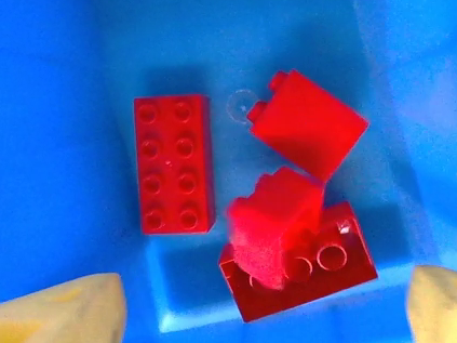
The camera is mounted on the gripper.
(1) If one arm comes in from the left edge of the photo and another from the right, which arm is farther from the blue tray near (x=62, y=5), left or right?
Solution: right
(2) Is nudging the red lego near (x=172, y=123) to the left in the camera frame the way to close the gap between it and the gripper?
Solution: no
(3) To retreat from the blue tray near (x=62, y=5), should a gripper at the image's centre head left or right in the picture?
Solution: right
